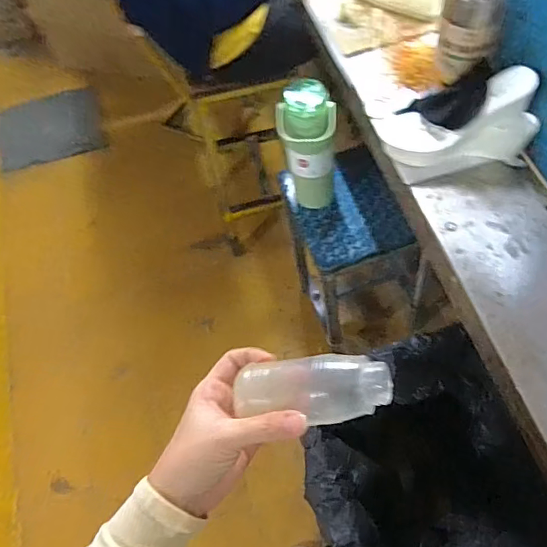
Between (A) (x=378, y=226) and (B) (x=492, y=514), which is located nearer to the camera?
(B) (x=492, y=514)

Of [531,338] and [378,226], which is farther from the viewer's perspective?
[378,226]

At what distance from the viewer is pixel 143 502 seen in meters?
0.32

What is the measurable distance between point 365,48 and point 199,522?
0.87 metres

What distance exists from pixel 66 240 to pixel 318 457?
1.33m

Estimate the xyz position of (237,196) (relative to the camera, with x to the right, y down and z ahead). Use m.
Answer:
(-0.100, -0.244, 1.725)

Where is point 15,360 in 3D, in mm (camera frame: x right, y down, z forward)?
(-776, 289, 1616)

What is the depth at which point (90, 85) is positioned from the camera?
7.704 ft

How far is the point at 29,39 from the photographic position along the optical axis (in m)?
2.40

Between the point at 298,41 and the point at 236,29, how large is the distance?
0.15 m

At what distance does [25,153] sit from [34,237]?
509mm

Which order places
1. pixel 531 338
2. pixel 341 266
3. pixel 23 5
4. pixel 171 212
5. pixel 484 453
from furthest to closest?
pixel 23 5 > pixel 171 212 > pixel 341 266 > pixel 484 453 > pixel 531 338

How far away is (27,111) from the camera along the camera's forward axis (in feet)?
6.97

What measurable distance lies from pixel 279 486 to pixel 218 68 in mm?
998

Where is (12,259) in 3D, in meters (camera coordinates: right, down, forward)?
(-0.839, -0.021, 1.782)

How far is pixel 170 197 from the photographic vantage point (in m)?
1.76

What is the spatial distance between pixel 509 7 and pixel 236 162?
1112mm

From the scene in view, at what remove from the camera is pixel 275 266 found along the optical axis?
1662mm

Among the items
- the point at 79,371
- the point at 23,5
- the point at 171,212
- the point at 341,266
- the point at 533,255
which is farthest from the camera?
the point at 23,5

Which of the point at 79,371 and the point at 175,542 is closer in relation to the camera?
the point at 175,542

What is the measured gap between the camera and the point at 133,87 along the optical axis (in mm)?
2332

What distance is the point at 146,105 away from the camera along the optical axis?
227.5 centimetres

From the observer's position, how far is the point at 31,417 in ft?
5.02
